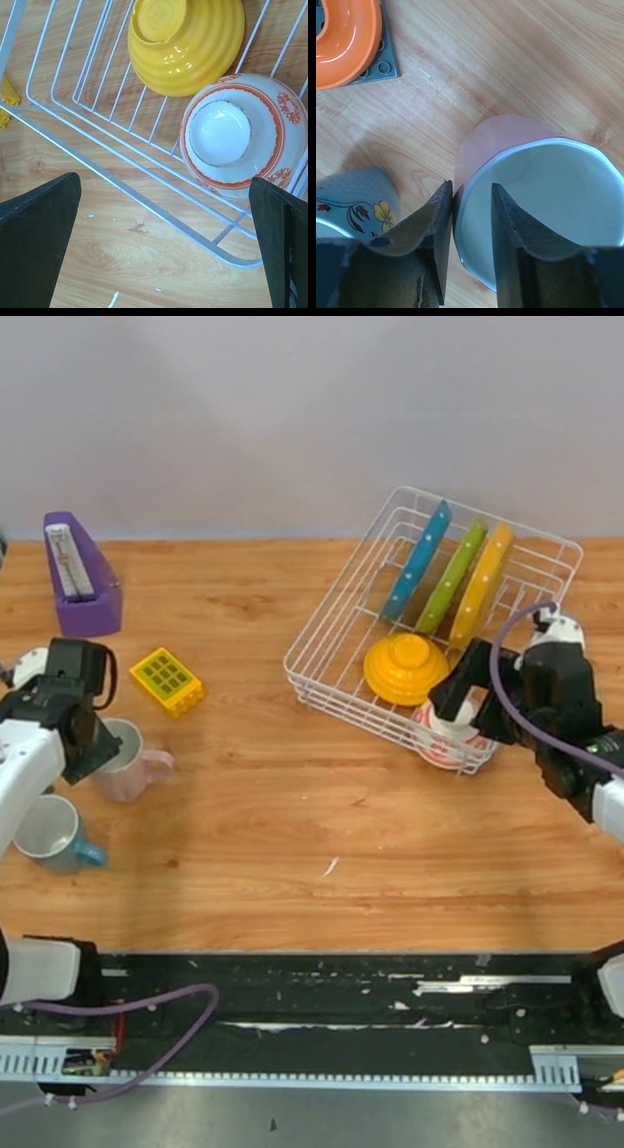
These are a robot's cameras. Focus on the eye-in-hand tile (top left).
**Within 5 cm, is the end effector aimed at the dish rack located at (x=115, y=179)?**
no

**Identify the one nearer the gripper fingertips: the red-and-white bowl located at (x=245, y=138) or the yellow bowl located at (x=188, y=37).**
the red-and-white bowl

